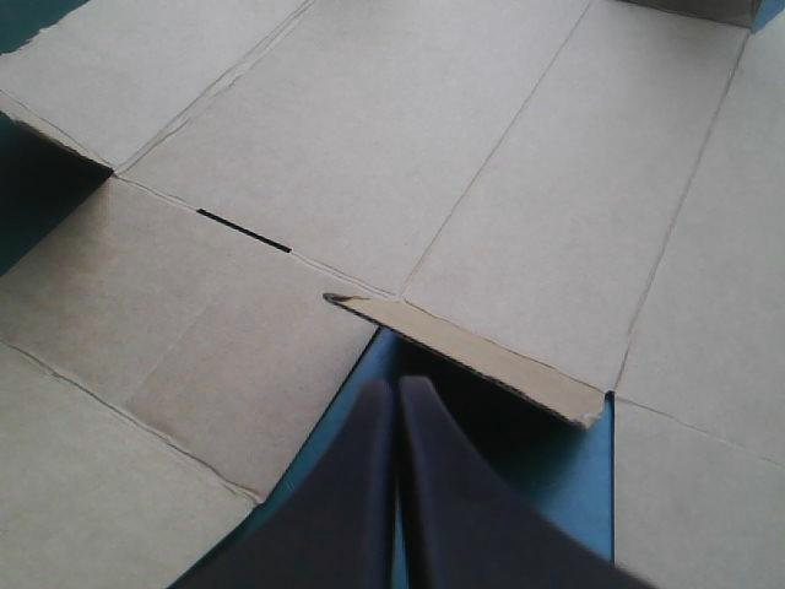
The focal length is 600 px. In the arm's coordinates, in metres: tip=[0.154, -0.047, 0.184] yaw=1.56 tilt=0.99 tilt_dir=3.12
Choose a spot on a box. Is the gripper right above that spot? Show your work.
Box: at (429, 147)
Spot straight below the gripper: (388, 550)
Gap right in the picture: about 0.028 m
Gap up in the picture: about 0.207 m
Picture right, in the arm's axes = (cos(yaw), sin(yaw)) = (cos(1.56), sin(1.56)) = (0.011, 1.000)
Picture up, in the arm's axes = (-sin(yaw), cos(yaw)) = (-1.000, 0.011)
Move = gap right * picture right + gap up * picture up = 0.028 * (0.011, 1.000) + 0.207 * (-1.000, 0.011) = (-0.207, 0.030) m
Goal = tip + move = (0.154, -0.047) + (-0.207, 0.030) = (-0.053, -0.017) m
Length of the move = sqrt((-0.207)^2 + 0.030^2) = 0.209 m
Lined up (within 0.02 m)? 0.209 >= 0.02, so no
